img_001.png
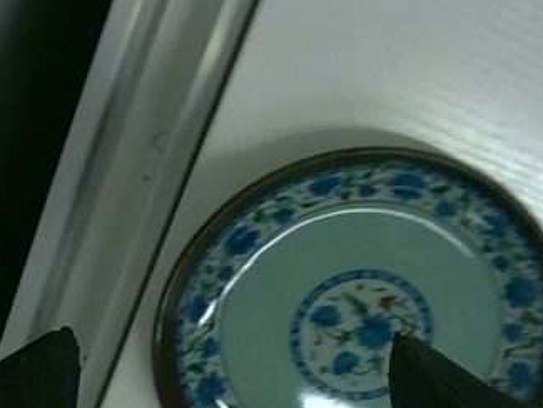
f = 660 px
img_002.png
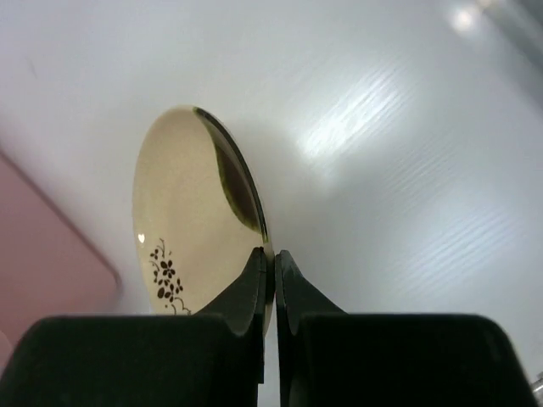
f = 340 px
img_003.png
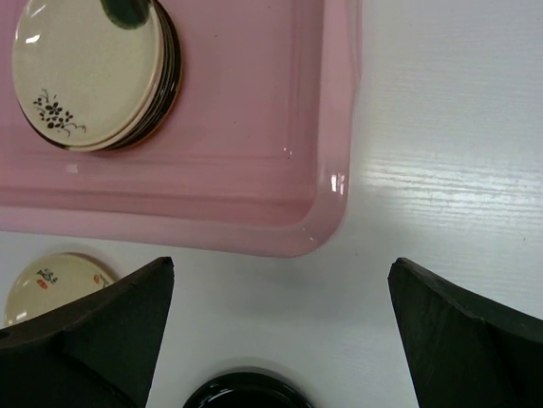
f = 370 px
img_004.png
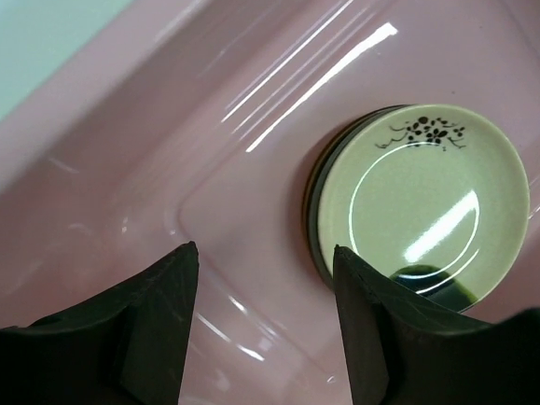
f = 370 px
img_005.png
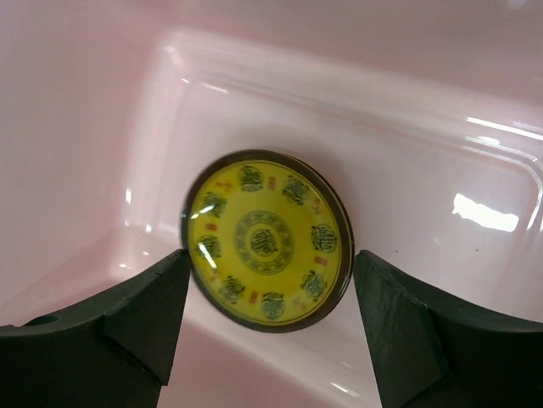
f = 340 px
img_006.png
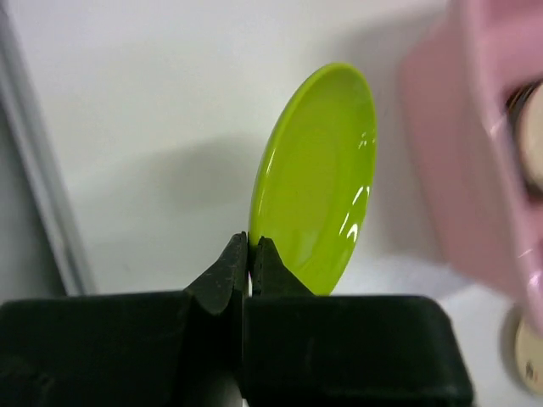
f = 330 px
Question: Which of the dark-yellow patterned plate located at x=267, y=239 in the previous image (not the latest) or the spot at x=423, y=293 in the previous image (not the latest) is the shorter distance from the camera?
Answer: The spot at x=423, y=293 in the previous image (not the latest)

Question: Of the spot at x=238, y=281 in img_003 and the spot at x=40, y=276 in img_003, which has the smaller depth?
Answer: The spot at x=238, y=281 in img_003

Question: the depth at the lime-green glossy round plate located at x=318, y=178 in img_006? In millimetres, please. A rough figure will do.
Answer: About 205 mm

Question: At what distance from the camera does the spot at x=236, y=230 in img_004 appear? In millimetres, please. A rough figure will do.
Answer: About 272 mm

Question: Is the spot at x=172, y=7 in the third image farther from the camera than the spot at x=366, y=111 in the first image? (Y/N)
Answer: Y

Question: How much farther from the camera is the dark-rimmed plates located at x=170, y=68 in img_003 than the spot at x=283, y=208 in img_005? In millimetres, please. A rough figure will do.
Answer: 53 mm

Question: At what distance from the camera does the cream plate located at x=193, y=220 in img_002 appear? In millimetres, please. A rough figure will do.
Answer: About 184 mm

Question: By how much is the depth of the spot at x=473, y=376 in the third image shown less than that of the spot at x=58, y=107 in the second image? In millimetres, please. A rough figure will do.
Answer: 212 mm

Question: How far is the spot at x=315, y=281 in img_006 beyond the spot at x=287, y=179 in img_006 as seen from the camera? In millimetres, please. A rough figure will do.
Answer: About 30 mm

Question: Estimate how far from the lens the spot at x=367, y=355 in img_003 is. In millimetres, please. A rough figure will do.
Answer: About 303 mm

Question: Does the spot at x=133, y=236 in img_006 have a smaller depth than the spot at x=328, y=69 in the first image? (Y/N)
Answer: N

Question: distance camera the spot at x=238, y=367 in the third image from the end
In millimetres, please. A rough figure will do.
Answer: About 286 mm

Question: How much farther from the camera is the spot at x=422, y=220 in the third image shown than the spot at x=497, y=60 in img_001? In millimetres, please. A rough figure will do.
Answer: 69 mm

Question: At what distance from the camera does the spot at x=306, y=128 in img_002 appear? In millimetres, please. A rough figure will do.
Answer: About 255 mm

